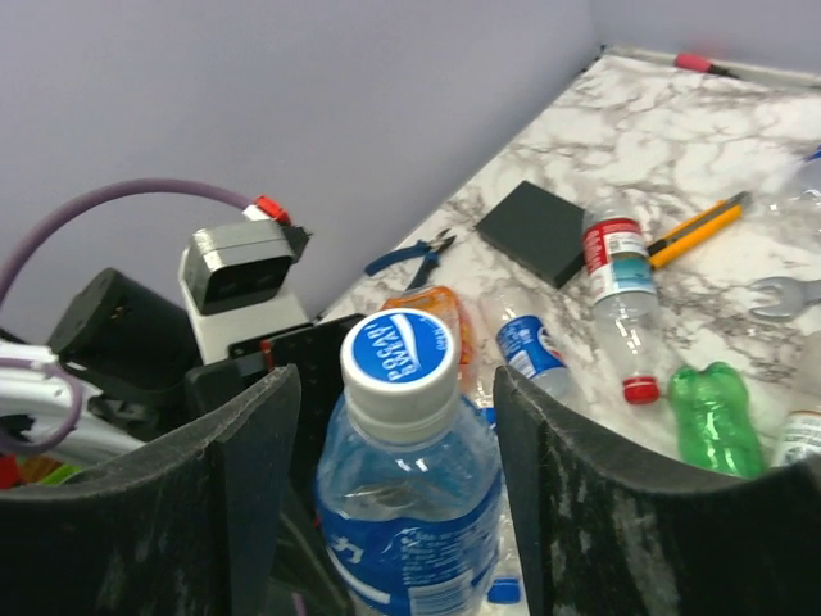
Input: If a tool must reach the green bottle at [708, 398] from the side facing the blue-capped bottle at [408, 474], is that left or right, from the camera's view?
Output: left
Input: A sideways reach starts at the green bottle at [708, 398] and ends at the blue-capped bottle at [408, 474]. Which image direction is that, right or left?
Output: left
Input: Raising the minimum range of a depth filter until one of the green bottle at [708, 398] or the blue-capped bottle at [408, 474] is dropped, which goes first?
Output: the blue-capped bottle
